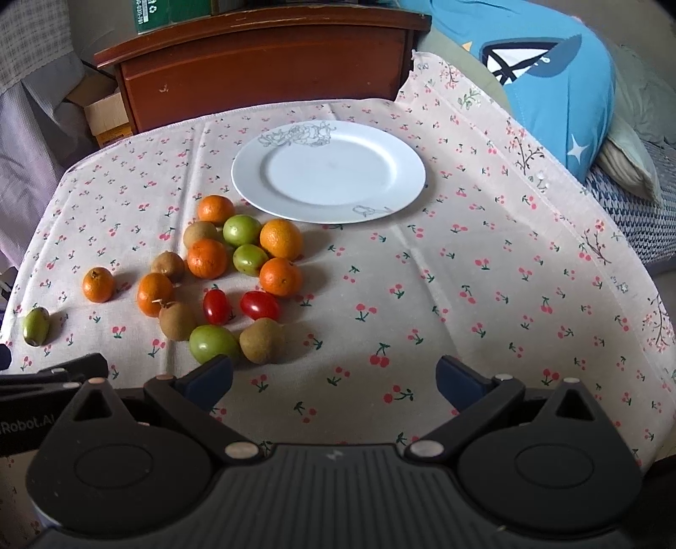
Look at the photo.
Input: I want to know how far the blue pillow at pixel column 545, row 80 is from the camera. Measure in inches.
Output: 7.8 in
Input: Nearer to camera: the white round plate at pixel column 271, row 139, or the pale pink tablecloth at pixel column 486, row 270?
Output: the pale pink tablecloth
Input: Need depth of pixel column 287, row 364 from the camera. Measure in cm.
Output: 19.5 cm
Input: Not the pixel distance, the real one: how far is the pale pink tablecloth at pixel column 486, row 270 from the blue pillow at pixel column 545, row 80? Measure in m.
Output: 0.198 m
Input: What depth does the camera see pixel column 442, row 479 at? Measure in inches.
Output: 1.8 in
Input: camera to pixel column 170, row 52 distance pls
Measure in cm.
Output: 30.2 cm
